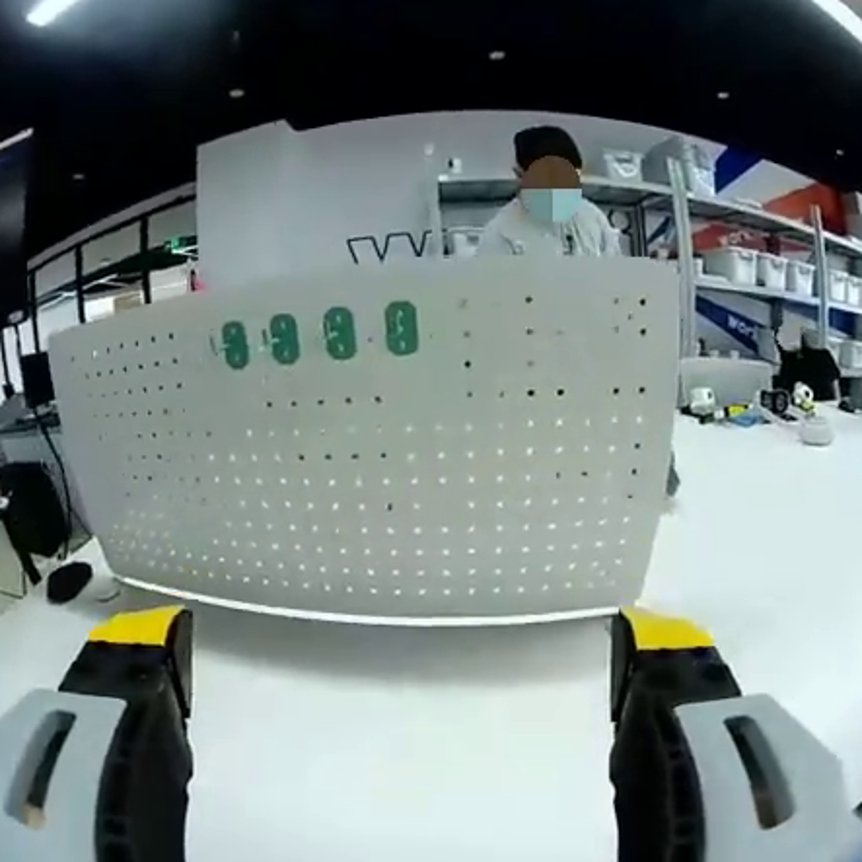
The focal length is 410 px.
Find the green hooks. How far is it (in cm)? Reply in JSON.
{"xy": [343, 333], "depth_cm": 33.7}
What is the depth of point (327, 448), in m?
0.371
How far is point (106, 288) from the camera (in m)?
3.478
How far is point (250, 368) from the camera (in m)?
0.359
